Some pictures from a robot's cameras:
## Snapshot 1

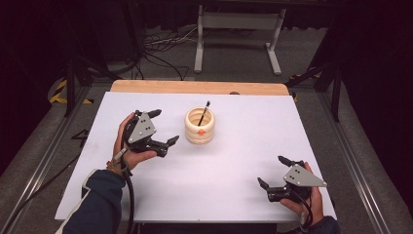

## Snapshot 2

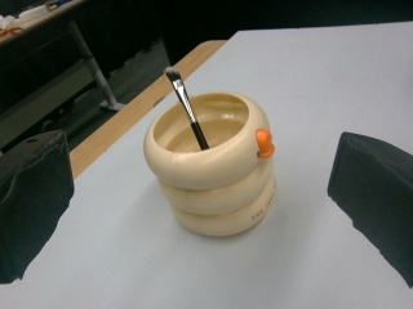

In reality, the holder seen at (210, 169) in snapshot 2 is 98 millimetres wide.
